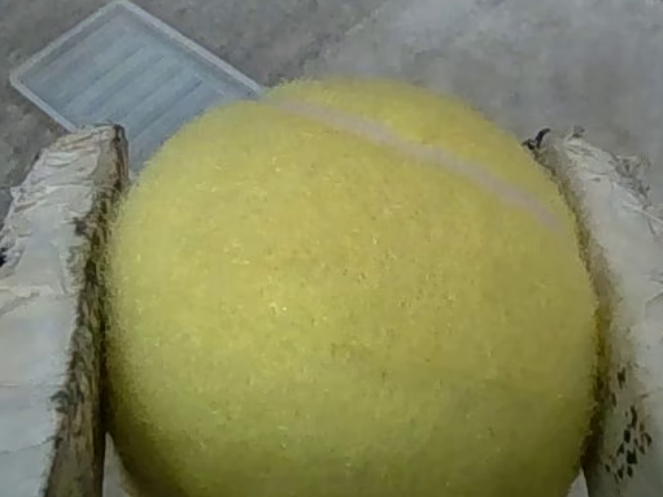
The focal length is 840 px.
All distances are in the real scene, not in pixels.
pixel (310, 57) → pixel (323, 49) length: 2 cm.
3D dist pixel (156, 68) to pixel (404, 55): 29 cm.
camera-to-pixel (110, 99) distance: 93 cm.
